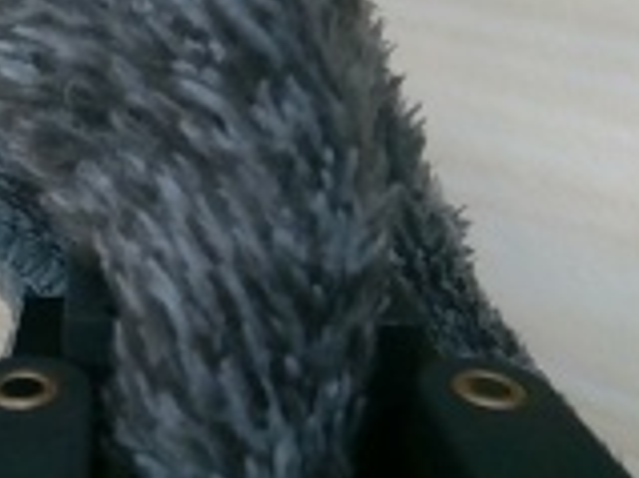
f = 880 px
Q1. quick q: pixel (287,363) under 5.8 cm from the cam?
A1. no

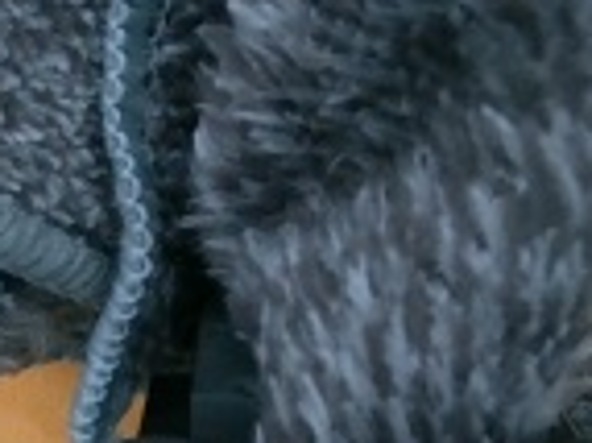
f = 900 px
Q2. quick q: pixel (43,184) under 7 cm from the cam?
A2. no

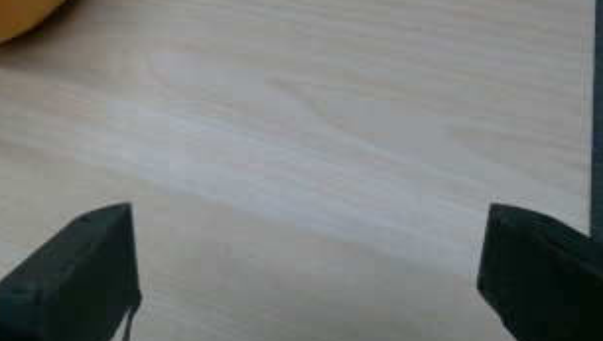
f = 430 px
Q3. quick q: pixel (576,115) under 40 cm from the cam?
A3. yes

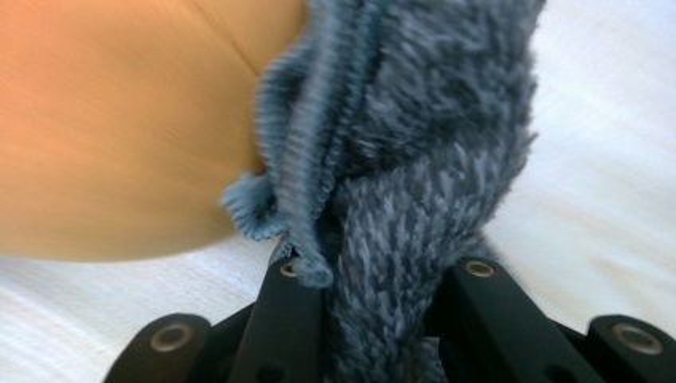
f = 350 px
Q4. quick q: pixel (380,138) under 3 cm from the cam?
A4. no

